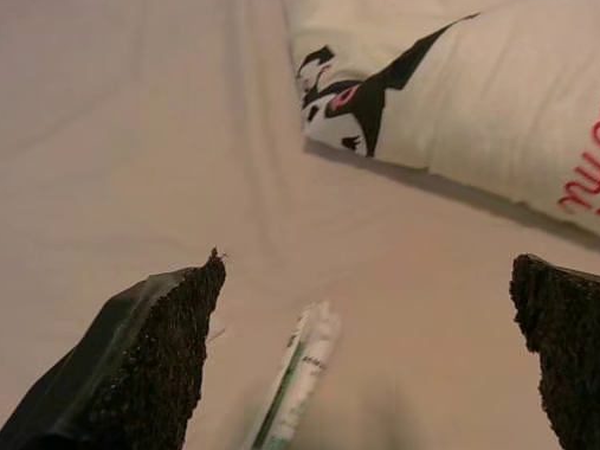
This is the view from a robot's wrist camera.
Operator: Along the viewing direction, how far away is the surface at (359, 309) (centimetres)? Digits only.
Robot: 33.2
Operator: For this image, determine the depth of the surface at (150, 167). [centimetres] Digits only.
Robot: 44.7
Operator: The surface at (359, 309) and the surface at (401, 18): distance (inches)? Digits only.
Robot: 10.9
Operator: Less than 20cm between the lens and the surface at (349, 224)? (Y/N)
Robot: N
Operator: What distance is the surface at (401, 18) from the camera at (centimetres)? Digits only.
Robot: 43.9
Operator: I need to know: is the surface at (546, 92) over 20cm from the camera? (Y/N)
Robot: Y
